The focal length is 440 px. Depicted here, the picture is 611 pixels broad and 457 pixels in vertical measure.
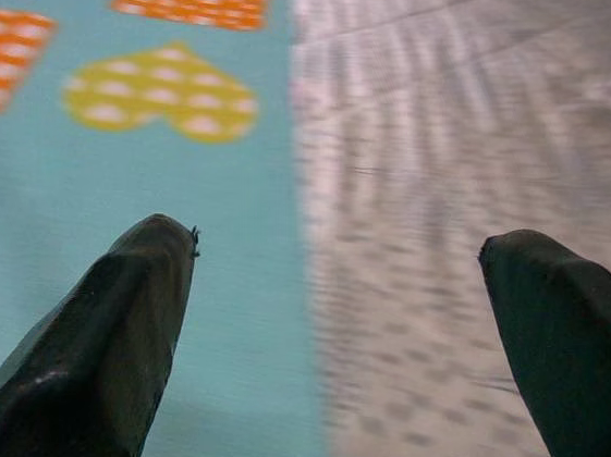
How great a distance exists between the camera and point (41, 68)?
305 mm

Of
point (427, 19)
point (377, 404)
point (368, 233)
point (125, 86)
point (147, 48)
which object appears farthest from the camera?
point (427, 19)

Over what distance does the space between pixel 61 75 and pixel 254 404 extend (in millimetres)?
259

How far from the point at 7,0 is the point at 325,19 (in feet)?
0.918

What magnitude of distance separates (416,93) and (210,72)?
17.9 centimetres

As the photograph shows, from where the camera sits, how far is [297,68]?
1.242ft

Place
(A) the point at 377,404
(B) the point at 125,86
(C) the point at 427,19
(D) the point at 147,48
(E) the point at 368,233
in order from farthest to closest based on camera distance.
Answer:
1. (C) the point at 427,19
2. (D) the point at 147,48
3. (B) the point at 125,86
4. (E) the point at 368,233
5. (A) the point at 377,404

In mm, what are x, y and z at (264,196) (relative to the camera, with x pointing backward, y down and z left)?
(-270, -19, 25)

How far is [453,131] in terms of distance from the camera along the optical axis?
0.367 metres

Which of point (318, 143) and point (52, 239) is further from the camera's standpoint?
point (318, 143)

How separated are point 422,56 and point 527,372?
0.417 m

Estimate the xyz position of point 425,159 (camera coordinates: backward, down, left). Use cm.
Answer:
(-33.3, -5.2, -9.0)

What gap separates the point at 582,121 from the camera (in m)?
0.425

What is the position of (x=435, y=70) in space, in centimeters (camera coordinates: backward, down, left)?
(-43.1, -15.4, -12.6)

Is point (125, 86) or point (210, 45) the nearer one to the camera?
point (125, 86)

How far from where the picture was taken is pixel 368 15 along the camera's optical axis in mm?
481

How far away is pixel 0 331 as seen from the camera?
0.180m

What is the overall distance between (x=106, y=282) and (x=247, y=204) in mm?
195

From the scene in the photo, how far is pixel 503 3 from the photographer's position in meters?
0.597

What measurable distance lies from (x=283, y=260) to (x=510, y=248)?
0.160m

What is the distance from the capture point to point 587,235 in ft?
1.035

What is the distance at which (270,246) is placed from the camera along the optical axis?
246mm
